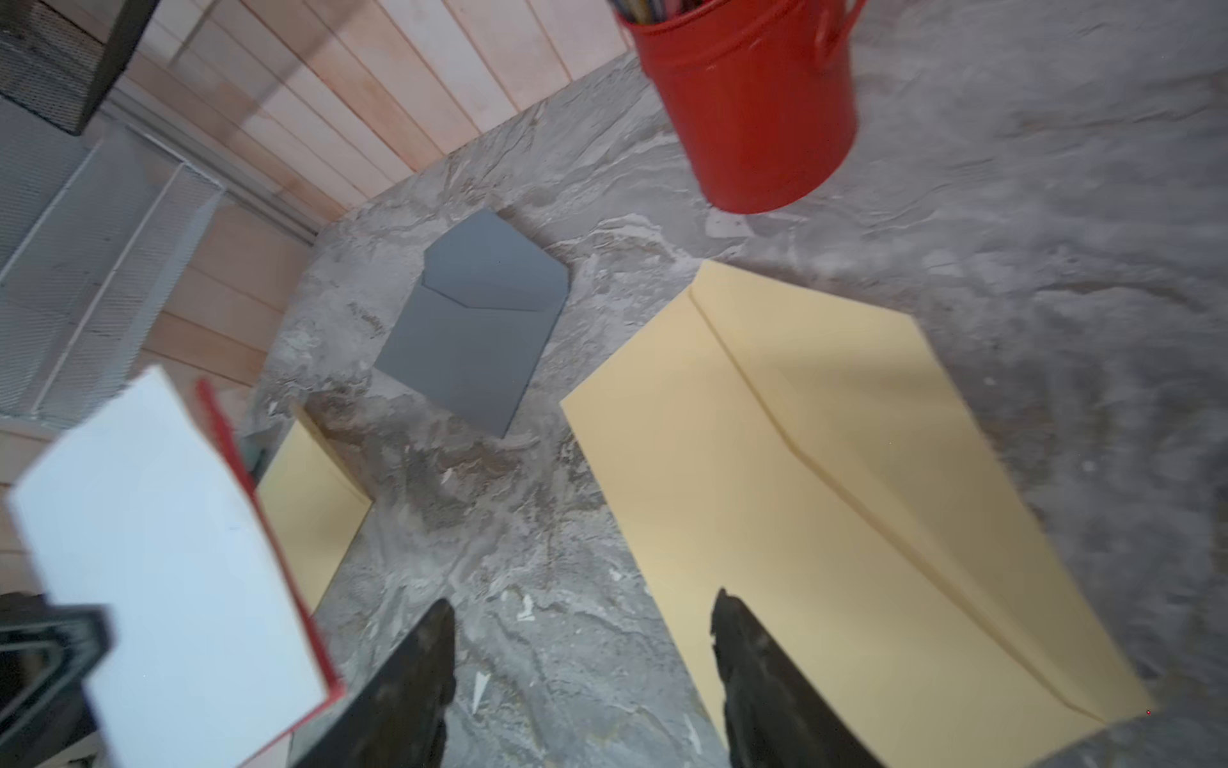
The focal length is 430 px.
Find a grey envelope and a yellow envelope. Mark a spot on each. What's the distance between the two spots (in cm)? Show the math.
Grey envelope: pixel (471, 331), depth ~ 38.2 cm
Yellow envelope: pixel (799, 473), depth ~ 19.8 cm
Difference in the image plane ~ 21.8 cm
Depth difference = 38.2 - 19.8 = 18.4 cm
Total distance = sqrt(difference in the image plane**2 + depth difference**2) = sqrt(21.8**2 + 18.4**2) = 28.5 cm
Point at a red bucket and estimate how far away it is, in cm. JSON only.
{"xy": [744, 65], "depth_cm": 18.8}
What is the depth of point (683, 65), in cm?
19.6
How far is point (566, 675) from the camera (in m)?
0.225
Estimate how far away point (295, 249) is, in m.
0.726
